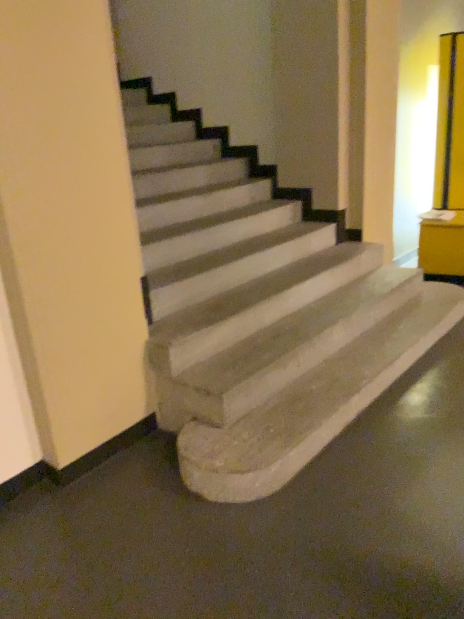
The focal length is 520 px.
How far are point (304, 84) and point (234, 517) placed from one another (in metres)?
2.93

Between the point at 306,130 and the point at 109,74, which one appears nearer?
the point at 109,74

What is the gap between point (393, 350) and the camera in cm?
288

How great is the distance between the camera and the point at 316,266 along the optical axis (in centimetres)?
354

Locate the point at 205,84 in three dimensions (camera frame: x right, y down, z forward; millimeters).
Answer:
(-215, -1837, 4379)

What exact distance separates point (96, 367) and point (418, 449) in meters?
1.42

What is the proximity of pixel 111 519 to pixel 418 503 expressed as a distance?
1.15 meters

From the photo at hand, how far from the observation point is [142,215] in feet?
11.1

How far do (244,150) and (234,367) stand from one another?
2427 millimetres

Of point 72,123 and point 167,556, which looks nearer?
point 167,556

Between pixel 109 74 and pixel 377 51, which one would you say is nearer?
pixel 109 74

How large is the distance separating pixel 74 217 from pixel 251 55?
2.64 meters

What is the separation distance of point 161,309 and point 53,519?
108 cm

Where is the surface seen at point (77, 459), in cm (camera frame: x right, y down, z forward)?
(-66, 67, 223)

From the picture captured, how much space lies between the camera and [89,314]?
2.16 metres

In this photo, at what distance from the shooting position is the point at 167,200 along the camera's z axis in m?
3.67

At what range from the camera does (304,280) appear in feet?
10.7

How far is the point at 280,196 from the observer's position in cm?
399

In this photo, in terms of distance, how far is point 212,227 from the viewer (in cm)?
351

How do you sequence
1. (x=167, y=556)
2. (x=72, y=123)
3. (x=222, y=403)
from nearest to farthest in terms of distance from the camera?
(x=167, y=556)
(x=72, y=123)
(x=222, y=403)

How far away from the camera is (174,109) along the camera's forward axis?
4645mm

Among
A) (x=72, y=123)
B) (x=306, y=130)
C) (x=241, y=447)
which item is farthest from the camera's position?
(x=306, y=130)

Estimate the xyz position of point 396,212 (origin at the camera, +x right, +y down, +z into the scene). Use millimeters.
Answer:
(1388, -755, 4363)
